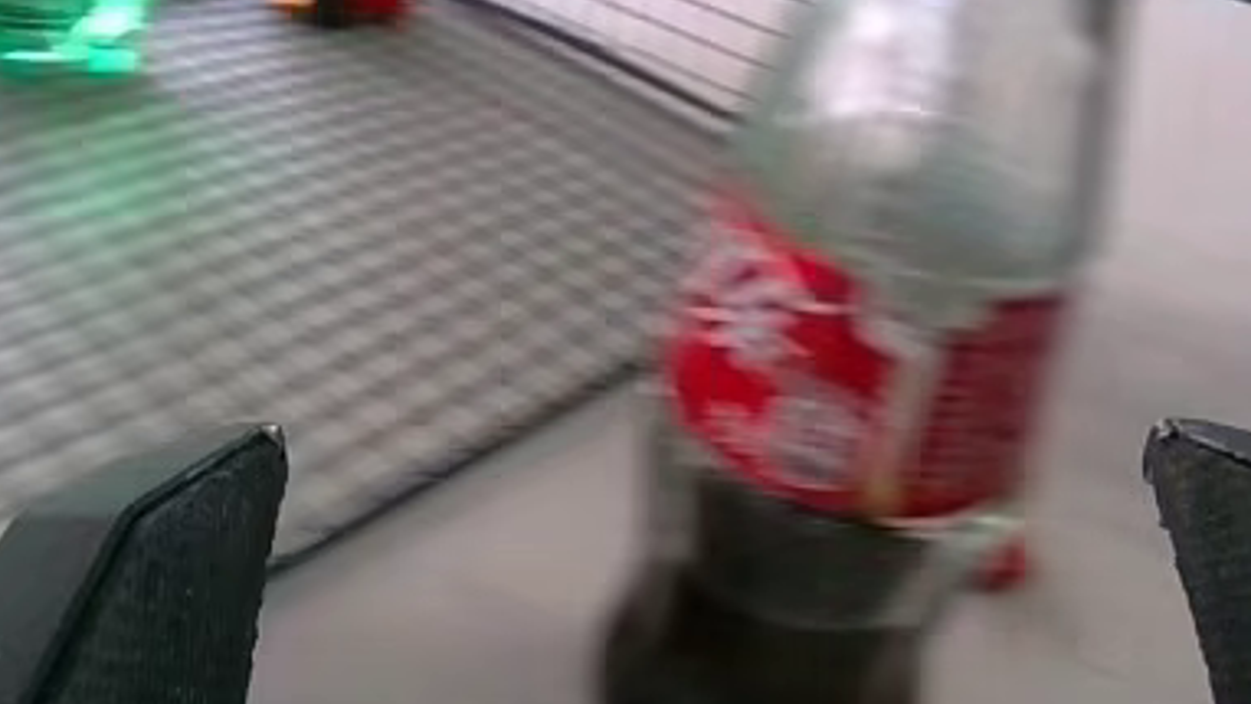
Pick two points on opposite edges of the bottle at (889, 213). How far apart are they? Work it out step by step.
Real size ≈ 4.6 cm
Edge pixels: (729, 176), (1083, 258)
Size in pixels = √((1083 - 729)² + (258 - 176)²) = 363 px
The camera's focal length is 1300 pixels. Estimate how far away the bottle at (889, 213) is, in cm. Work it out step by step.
Distance from the camera = focal length · real size / size in pixels = 1300 · 4.6 / 363 = 16.5 cm
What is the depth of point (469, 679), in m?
0.211
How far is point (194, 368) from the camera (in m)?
0.284
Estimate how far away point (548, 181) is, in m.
0.382
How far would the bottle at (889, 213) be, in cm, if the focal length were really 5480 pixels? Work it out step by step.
Distance from the camera = focal length · real size / size in pixels = 5480 · 4.6 / 363 = 69.4 cm
